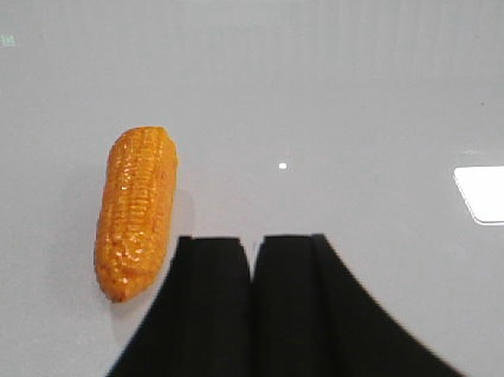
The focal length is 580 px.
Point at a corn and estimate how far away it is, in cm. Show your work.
Pixel: (141, 176)
Opposite edges: (100, 209), (169, 218)
Size in pixels = √((169 - 100)² + (218 - 209)²) = 70 px
True size ≈ 3.9 cm
Distance = focal length · true size / size in pixels = 580 · 3.9 / 70 = 32.3 cm
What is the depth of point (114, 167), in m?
0.357
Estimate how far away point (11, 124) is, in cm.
48.6
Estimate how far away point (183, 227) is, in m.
0.370
